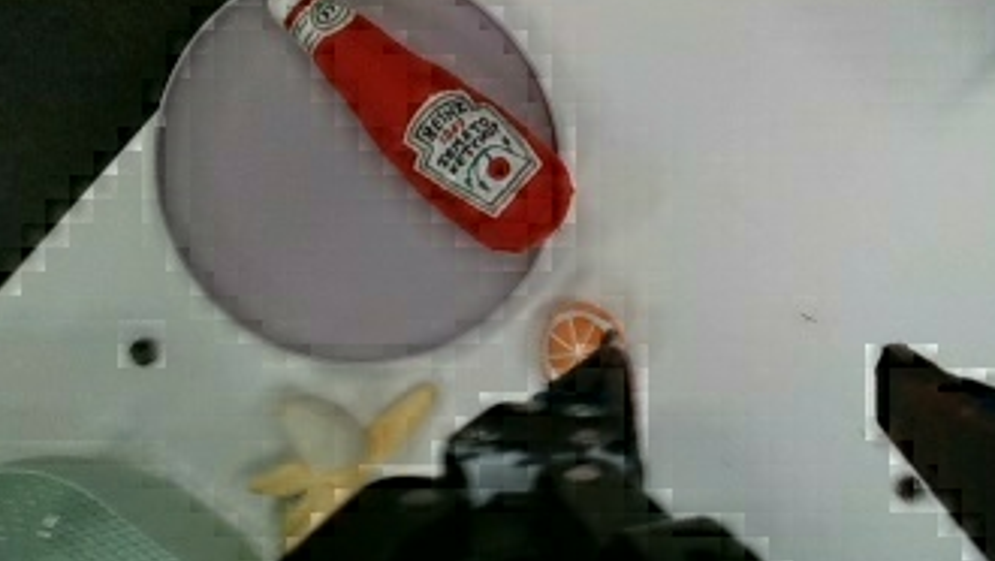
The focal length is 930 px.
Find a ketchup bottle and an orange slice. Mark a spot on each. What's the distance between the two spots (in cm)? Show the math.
Ketchup bottle: at (429, 134), depth ~ 53.9 cm
Orange slice: at (577, 333), depth ~ 59.2 cm
Difference in the image plane ~ 14.9 cm
Depth difference = 59.2 - 53.9 = 5.3 cm
Distance = sqrt(difference in the image plane**2 + depth difference**2) = sqrt(14.9**2 + 5.3**2) = 15.8 cm
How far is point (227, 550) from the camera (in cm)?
56.9
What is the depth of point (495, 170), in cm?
54.0
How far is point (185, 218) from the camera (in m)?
0.57
